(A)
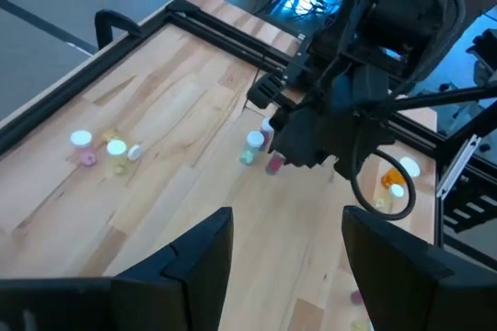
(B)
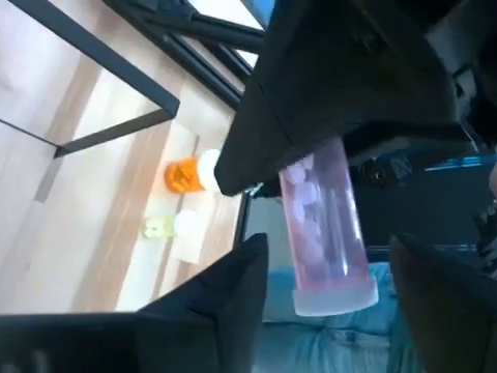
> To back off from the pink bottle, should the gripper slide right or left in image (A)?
Right.
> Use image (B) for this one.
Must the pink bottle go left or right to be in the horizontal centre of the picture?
Left.
